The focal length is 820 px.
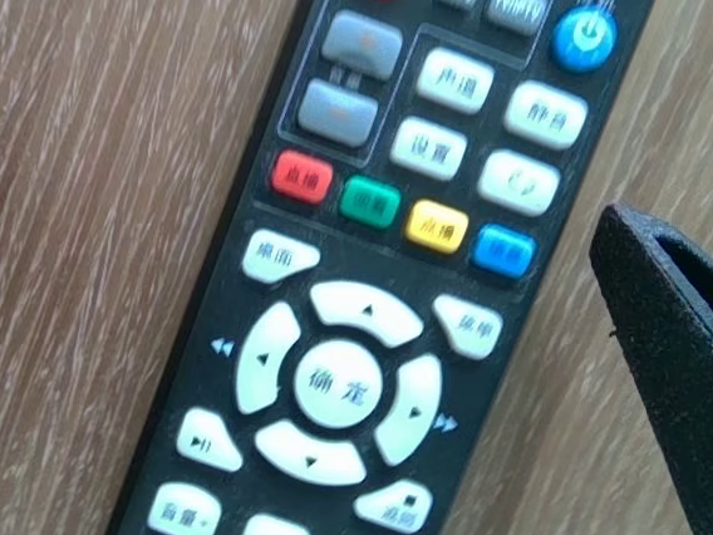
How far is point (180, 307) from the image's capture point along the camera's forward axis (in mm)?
142

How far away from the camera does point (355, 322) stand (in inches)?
5.30

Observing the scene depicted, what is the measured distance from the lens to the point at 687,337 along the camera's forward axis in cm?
10.7

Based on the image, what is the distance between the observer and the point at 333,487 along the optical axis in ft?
0.454

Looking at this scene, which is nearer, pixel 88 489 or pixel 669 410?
pixel 669 410

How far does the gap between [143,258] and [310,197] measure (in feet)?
0.105

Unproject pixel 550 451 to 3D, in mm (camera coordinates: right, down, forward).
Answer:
(34, 33, 155)

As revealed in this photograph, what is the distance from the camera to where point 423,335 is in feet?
0.450

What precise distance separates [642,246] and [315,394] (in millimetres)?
54

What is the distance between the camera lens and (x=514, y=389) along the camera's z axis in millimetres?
153

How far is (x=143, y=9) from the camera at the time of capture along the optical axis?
0.133 meters

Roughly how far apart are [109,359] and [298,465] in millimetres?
38

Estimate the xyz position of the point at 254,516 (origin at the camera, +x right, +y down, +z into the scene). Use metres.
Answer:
(-0.017, 0.042, 0.137)

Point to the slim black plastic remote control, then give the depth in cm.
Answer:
[370,283], 13.5 cm

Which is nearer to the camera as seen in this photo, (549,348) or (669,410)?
(669,410)

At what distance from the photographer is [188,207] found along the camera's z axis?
0.457 ft

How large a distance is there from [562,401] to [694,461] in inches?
1.86
